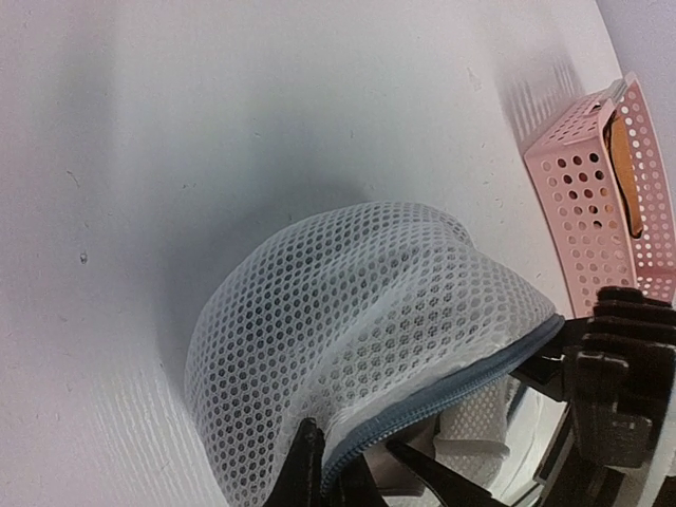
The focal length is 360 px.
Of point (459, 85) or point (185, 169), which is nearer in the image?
point (185, 169)

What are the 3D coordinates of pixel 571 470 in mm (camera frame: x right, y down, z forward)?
(92, 84, 97)

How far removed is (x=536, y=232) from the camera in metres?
0.286

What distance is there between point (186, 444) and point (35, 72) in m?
0.216

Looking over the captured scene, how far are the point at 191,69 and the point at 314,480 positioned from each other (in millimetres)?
192

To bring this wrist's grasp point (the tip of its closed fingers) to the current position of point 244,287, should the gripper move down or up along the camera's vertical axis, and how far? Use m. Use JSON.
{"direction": "up", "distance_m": 0.035}

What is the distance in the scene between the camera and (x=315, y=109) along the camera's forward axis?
7.82 inches

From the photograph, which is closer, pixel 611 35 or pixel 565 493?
pixel 565 493

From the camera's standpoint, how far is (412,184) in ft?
0.742

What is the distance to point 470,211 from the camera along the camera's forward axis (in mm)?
249

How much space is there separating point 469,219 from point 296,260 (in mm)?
152

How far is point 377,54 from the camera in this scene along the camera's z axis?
21.8 centimetres

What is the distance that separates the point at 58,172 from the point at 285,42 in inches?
5.76

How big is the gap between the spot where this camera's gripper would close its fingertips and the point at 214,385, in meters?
0.058

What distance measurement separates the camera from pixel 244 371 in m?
0.130

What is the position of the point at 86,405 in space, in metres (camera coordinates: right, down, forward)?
(-0.124, 0.080, 0.143)

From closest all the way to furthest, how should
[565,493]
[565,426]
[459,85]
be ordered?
1. [565,493]
2. [565,426]
3. [459,85]

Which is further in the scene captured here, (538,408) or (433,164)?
(538,408)

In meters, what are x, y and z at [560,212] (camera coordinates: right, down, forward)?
(0.204, -0.031, 0.274)

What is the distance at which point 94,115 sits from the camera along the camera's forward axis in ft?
0.485

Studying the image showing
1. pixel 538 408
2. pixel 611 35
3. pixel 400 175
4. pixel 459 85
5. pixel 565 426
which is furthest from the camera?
pixel 611 35

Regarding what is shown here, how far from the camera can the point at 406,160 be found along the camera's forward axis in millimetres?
224

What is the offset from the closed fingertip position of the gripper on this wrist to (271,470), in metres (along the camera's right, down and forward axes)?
(-0.018, 0.021, 0.011)

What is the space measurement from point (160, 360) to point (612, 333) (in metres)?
0.182

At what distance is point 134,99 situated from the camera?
157mm

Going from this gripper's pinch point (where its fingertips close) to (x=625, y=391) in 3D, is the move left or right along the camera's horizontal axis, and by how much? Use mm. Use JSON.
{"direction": "right", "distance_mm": 63}

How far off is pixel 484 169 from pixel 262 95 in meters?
0.174
